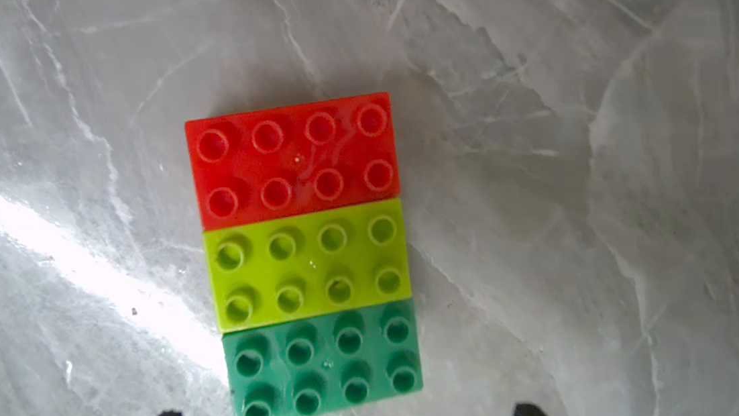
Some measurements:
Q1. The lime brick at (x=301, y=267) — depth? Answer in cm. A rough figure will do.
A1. 14 cm or so.

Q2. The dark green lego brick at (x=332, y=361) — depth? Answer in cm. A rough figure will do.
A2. 15 cm or so.

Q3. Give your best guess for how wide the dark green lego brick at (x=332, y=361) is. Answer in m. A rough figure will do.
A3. Maybe 0.03 m.

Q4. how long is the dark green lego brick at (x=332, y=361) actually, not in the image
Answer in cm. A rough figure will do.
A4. It measures roughly 6 cm.

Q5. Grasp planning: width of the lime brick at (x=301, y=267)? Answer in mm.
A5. I'd estimate 31 mm.

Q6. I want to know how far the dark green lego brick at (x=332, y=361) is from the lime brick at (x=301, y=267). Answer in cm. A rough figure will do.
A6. About 3 cm, straight-line.

